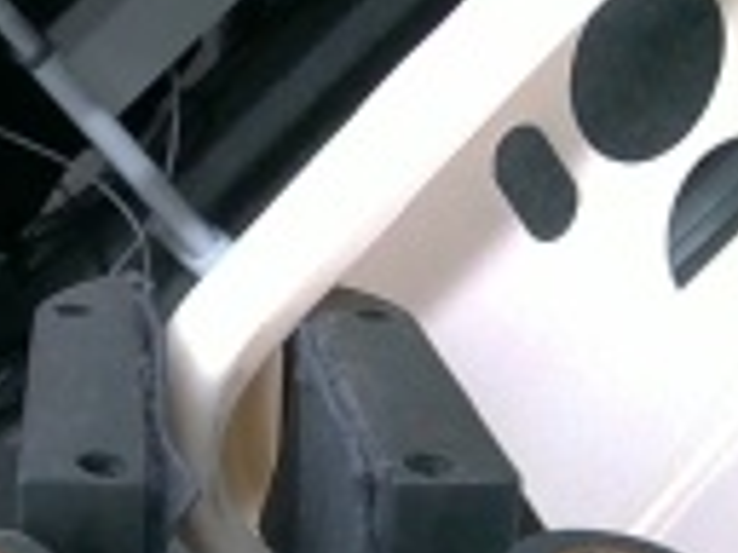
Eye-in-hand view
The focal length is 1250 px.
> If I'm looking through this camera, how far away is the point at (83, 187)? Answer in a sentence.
From the viewpoint of this photo, the point at (83, 187) is 187.1 cm away.
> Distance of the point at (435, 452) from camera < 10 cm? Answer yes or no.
Yes.
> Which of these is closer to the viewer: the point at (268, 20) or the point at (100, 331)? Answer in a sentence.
Looking at the point at (268, 20) and the point at (100, 331), the camera sits closer to the point at (100, 331).
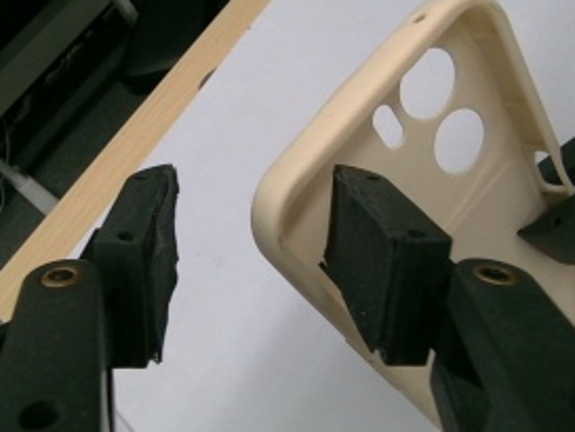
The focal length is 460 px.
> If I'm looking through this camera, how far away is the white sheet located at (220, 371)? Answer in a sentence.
From the viewpoint of this photo, the white sheet located at (220, 371) is 28.5 cm away.
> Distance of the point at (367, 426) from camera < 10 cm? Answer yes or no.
No.
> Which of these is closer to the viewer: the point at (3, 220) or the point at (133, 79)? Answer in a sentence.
Looking at the point at (3, 220) and the point at (133, 79), the camera sits closer to the point at (133, 79).
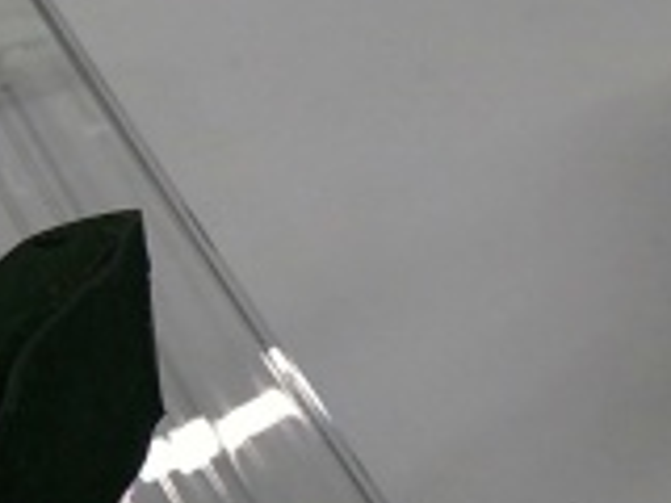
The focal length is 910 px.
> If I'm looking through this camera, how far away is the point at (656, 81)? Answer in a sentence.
From the viewpoint of this photo, the point at (656, 81) is 32.1 cm away.
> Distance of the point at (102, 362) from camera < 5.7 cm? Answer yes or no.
No.
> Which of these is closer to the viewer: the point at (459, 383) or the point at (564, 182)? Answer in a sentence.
Looking at the point at (459, 383) and the point at (564, 182), the camera sits closer to the point at (459, 383).
